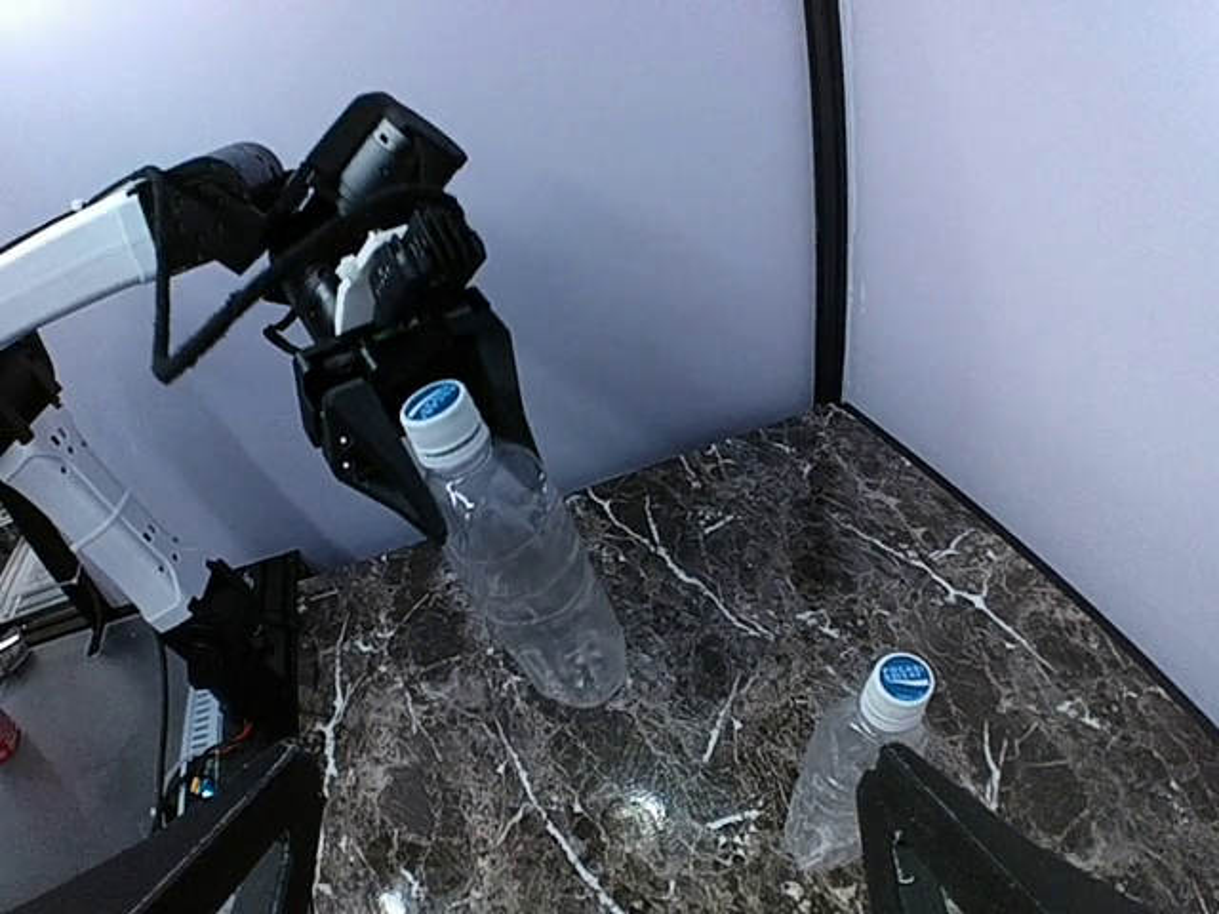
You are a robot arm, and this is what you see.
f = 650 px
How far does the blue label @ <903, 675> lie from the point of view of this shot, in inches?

10.0 inches.

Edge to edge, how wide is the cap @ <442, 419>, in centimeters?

2.9 centimeters.

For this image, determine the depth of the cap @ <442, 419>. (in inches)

9.7 inches.

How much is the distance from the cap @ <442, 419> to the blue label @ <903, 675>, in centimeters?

22.4 centimeters.

